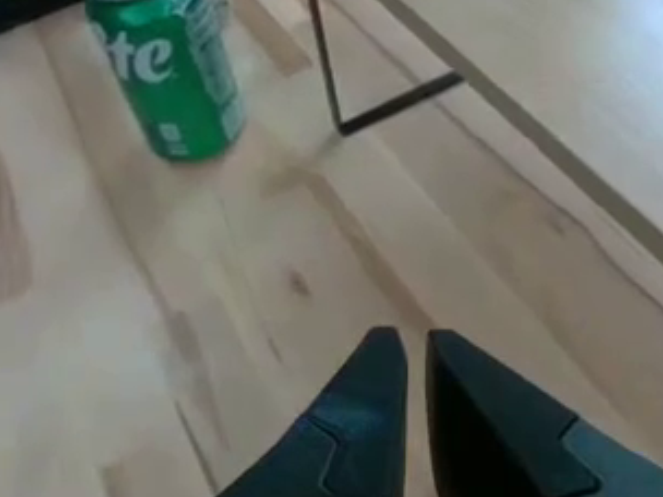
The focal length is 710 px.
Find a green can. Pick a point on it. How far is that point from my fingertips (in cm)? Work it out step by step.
Where the fingertips would meet: at (428, 363), depth ≈ 10.9 cm
Green can: at (153, 20), depth ≈ 36.5 cm
Forward = object depth − fingertip depth = 36.5 − 10.9 = 25.6 cm
Right of the fingertips ≈ -11.7 cm
Down from the fingertips ≈ -13.3 cm
Total distance = √(forward² + right² + down²) = √(25.6² + (-11.7)² + (-13.3)²) = 31.1 cm
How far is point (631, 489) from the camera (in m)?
0.06
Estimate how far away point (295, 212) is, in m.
0.42
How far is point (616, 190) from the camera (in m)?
0.21
